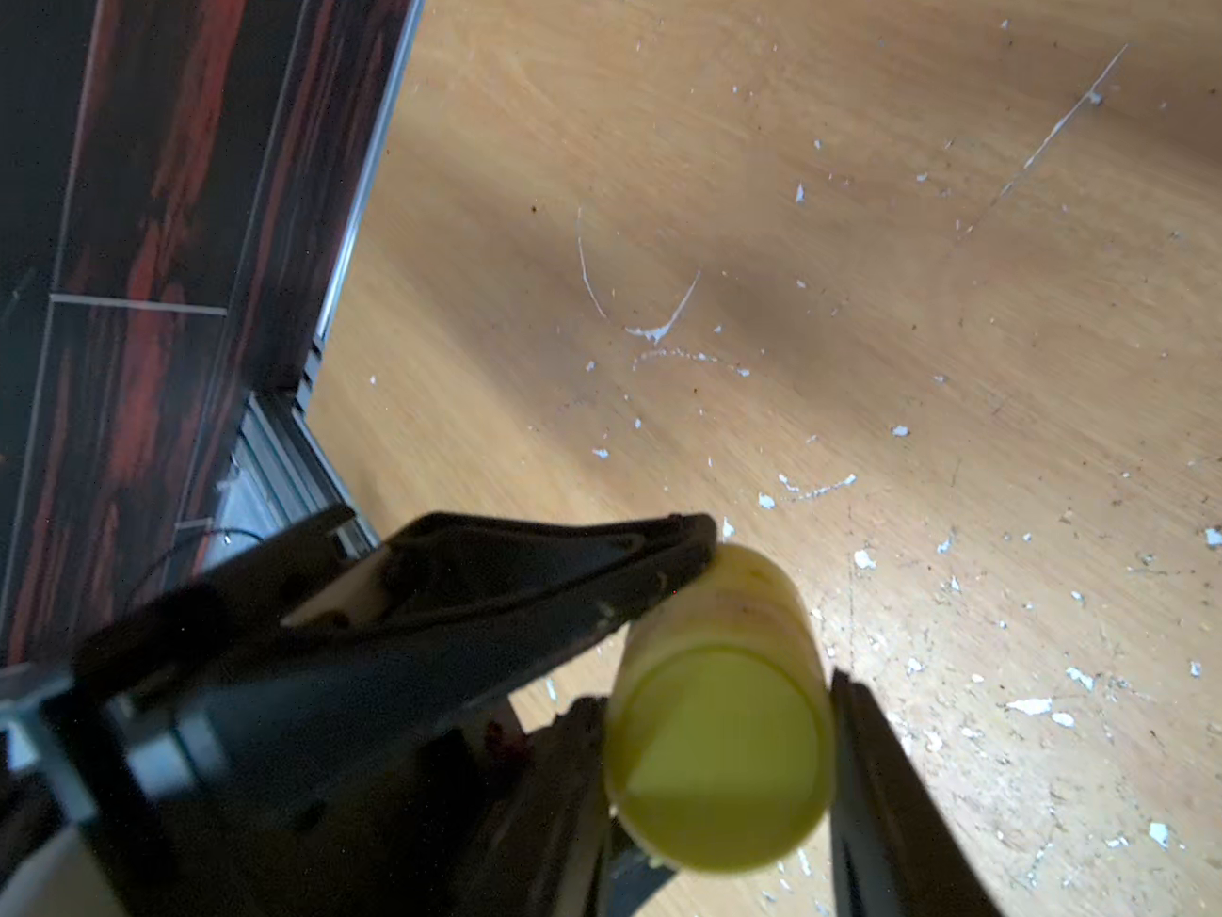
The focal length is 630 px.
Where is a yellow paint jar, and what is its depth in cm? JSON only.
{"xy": [720, 741], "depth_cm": 8.0}
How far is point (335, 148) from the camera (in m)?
0.577
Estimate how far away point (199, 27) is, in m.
0.473
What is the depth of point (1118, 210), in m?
0.212
